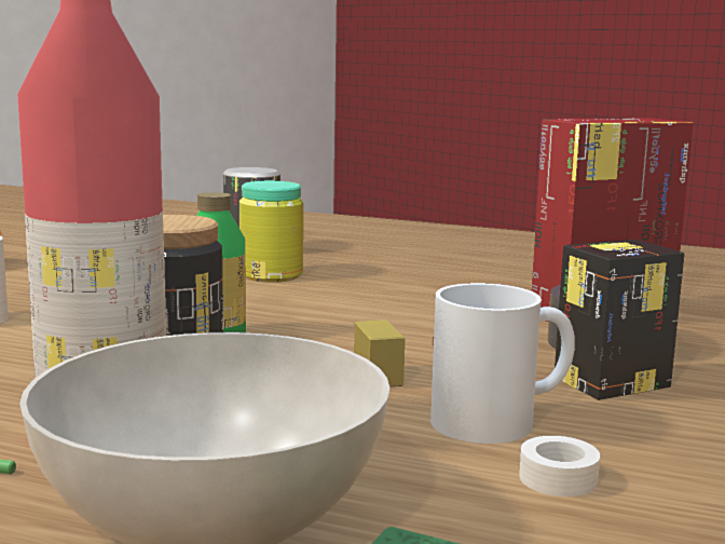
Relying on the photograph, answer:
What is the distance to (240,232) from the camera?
86.3 cm

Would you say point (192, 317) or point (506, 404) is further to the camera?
point (192, 317)

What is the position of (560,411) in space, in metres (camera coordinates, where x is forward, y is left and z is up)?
(0.711, -0.153, -0.108)

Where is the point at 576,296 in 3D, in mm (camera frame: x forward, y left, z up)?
(749, -174, -20)

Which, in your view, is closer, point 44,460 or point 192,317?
point 44,460

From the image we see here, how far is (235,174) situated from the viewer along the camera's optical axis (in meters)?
1.204

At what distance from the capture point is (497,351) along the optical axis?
635 mm

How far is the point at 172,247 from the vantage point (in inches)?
28.56

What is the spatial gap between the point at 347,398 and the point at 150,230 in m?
0.174

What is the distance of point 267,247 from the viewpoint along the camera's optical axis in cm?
107.9

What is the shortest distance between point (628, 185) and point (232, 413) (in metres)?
0.509

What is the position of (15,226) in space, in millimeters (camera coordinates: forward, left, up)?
(1399, 512, 68)

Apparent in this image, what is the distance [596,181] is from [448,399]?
1.157 feet

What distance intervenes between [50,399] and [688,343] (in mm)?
607

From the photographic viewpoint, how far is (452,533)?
52.7 centimetres

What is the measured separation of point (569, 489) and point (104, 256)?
328mm

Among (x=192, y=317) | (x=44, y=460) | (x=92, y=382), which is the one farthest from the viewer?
(x=192, y=317)

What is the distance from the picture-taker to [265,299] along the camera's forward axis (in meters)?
1.020

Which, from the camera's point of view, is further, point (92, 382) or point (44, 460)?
point (92, 382)

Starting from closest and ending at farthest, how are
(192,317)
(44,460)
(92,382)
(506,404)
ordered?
(44,460) < (92,382) < (506,404) < (192,317)

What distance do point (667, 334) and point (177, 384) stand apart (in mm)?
398

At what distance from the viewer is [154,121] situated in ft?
2.014

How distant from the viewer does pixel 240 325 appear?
34.36 inches
